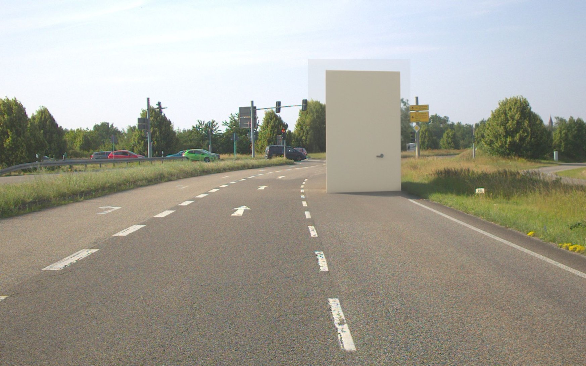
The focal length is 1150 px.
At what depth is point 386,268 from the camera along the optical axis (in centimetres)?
1504

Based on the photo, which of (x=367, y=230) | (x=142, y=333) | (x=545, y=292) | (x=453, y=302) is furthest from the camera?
(x=367, y=230)

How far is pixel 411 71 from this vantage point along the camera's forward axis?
3811 centimetres

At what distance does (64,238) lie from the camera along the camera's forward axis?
63.8 feet

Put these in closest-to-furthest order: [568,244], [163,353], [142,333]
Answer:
1. [163,353]
2. [142,333]
3. [568,244]

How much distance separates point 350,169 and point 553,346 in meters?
35.8

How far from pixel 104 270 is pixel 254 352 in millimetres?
6151

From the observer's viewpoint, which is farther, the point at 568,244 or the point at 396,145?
the point at 396,145

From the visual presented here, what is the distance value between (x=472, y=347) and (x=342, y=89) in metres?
29.7

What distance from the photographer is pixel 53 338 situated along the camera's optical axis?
30.2ft

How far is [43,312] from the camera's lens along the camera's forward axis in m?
10.7

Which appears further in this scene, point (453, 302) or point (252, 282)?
point (252, 282)

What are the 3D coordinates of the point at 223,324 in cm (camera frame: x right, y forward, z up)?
(-61, 997, -122)

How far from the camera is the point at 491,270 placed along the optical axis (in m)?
15.0

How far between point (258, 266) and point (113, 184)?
27885mm

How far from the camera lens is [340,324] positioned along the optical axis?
10.1 meters

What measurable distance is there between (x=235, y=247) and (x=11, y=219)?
8.16 metres

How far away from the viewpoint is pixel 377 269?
1484 centimetres

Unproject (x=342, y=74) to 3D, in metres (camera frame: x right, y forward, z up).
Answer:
(1.67, 38.47, 3.59)

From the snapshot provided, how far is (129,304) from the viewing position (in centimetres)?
1132

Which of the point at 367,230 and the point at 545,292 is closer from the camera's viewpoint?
the point at 545,292

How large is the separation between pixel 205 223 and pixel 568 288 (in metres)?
11.5

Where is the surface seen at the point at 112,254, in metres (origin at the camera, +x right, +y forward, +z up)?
(-2.61, 16.63, -1.03)
